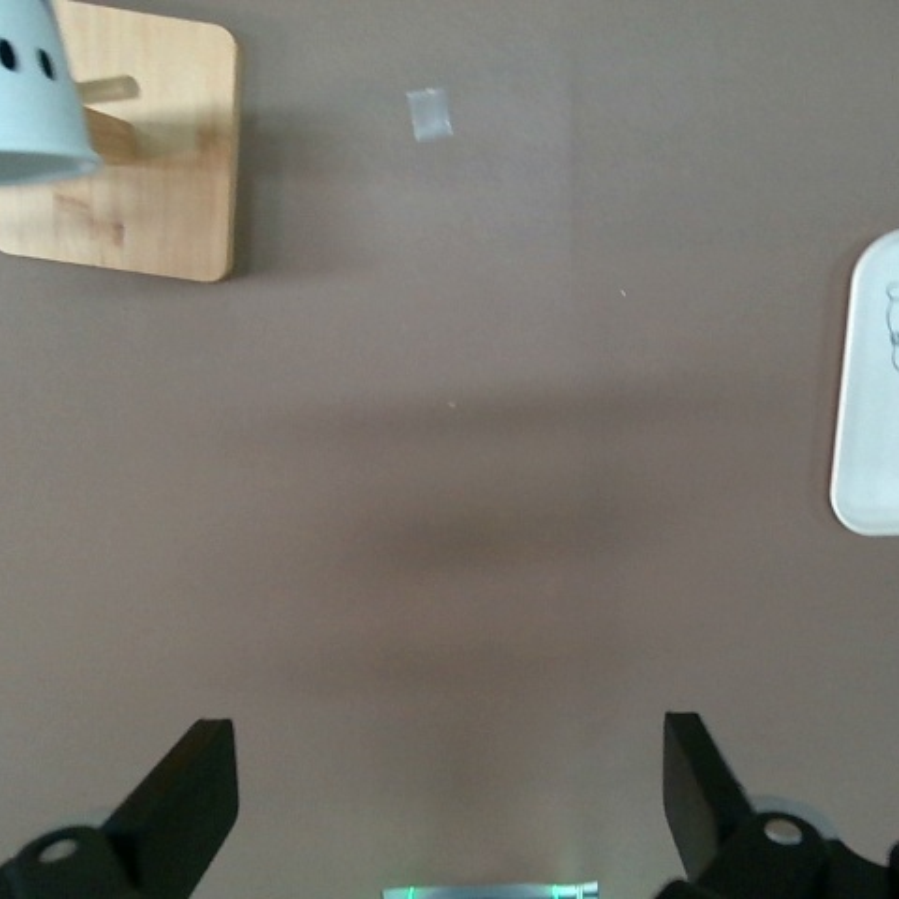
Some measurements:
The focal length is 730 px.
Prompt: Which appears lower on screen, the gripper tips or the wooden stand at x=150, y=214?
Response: the gripper tips

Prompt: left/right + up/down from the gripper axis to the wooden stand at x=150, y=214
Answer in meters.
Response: left by 0.22 meters, then up by 0.20 meters

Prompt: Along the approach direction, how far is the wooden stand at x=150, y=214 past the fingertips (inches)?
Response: about 13 inches

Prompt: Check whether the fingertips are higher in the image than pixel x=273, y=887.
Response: yes

